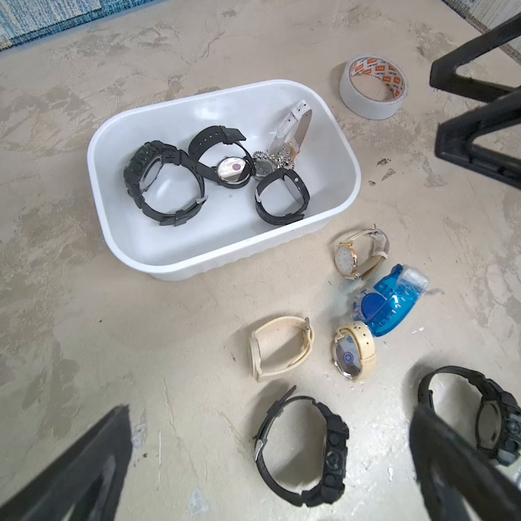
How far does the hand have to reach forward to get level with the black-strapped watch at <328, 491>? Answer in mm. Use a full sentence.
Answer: Projected onto the approach axis, the distance from the fingertips to the black-strapped watch at <328, 491> comes to 53 millimeters.
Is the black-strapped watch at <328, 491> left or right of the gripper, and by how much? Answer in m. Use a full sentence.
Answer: The left/right gap between the gripper fingers and the black-strapped watch at <328, 491> measures 0.040 meters right.
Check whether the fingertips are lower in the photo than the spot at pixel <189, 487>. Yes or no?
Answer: No.
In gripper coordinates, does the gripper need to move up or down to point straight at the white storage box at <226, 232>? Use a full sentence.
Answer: For pointing at the white storage box at <226, 232>, the required vertical shift in the gripper frame is down.
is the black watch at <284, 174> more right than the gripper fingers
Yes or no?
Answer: Yes.
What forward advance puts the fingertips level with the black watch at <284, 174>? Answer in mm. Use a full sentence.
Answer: The along-axis distance from the fingertips to the black watch at <284, 174> works out to 265 millimeters.
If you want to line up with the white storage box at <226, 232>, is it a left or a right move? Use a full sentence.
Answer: With respect to the fingers, the white storage box at <226, 232> is located on the left.
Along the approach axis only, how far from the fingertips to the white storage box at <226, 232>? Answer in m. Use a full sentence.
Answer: Ignoring sideways offset, the white storage box at <226, 232> is ahead of the fingertips along the approach axis by 0.227 meters.
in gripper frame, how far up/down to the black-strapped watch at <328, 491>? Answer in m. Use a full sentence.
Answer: The TCP, moving up or down in the tool frame to center on the black-strapped watch at <328, 491>, needs to go 0.151 meters down.
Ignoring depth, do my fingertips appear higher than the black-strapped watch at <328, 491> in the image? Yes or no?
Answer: Yes.
